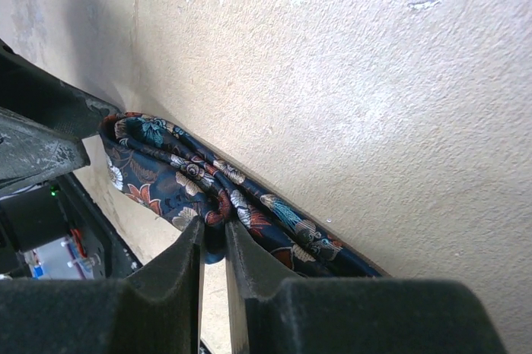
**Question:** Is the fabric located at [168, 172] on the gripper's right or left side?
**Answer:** left

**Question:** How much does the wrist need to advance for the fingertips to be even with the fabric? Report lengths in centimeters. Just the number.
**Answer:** 1.9

